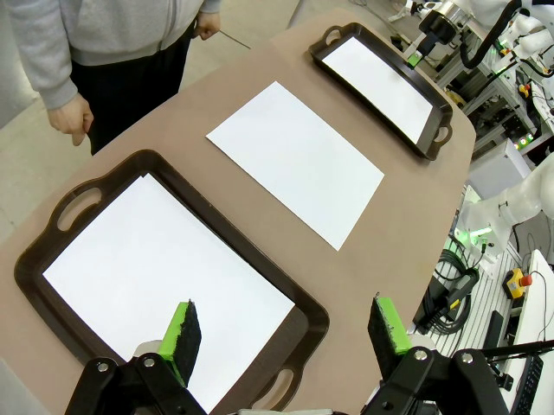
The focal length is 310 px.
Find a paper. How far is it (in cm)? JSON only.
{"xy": [278, 140], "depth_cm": 55.2}
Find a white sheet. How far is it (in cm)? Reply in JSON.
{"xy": [352, 60], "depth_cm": 71.5}
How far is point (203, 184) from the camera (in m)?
0.476
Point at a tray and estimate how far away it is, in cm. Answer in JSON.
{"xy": [299, 335], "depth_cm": 43.8}
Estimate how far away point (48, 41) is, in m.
0.344
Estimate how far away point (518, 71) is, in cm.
181.1
